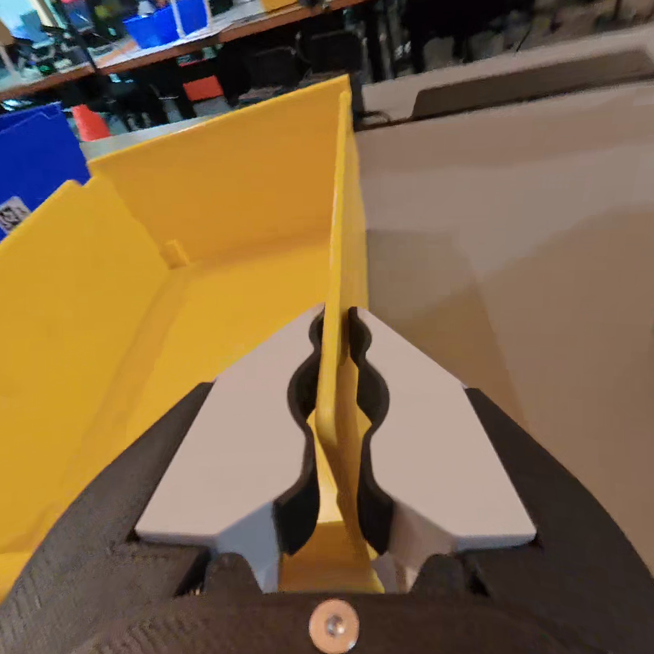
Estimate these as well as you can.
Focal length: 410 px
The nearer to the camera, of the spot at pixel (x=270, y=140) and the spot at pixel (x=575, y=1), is the spot at pixel (x=270, y=140).
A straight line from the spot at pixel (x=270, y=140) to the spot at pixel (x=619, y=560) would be 0.316 meters long.
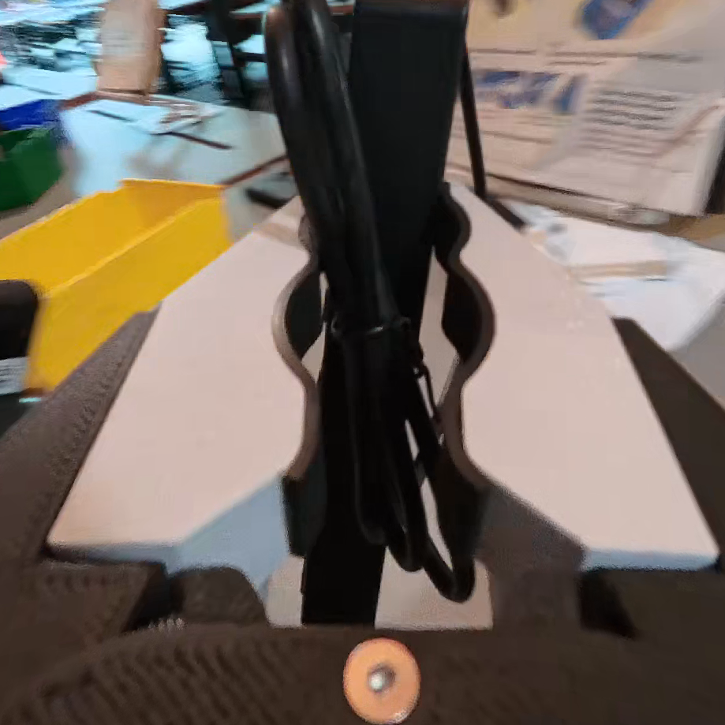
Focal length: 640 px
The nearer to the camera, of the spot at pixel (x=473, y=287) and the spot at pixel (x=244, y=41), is the spot at pixel (x=473, y=287).
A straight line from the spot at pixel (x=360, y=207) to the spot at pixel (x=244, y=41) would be 3.377 meters long.
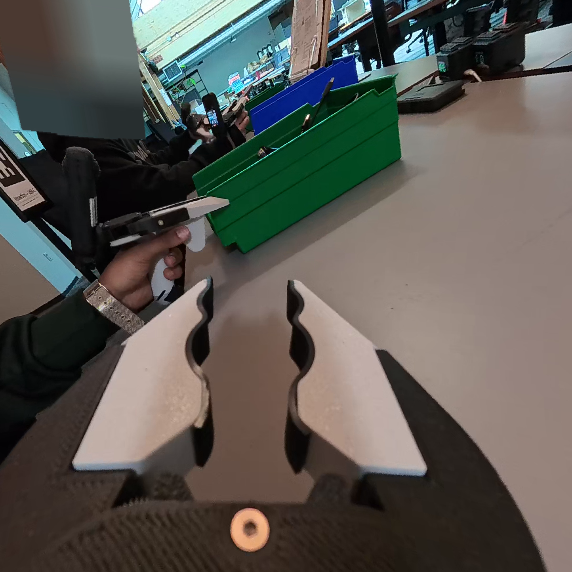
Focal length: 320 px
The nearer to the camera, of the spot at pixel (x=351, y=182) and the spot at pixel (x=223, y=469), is the spot at pixel (x=223, y=469).
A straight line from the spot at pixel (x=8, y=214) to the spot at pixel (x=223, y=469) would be 4.781 meters long.
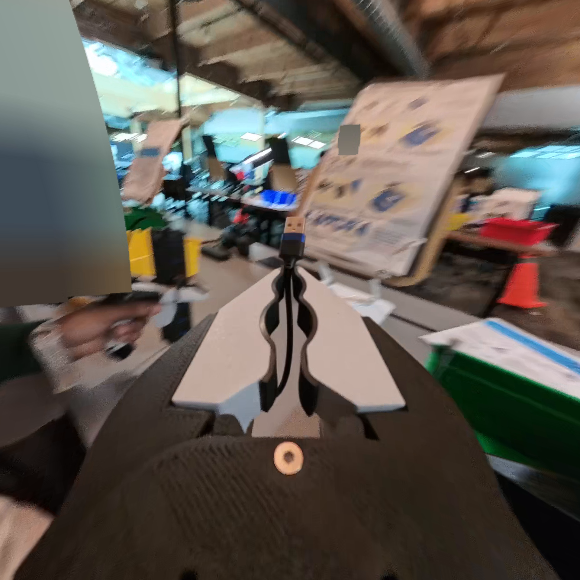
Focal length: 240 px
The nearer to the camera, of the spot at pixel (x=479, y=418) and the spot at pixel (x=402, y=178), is the spot at pixel (x=479, y=418).
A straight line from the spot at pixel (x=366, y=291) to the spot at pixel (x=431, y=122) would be 0.427 meters long.
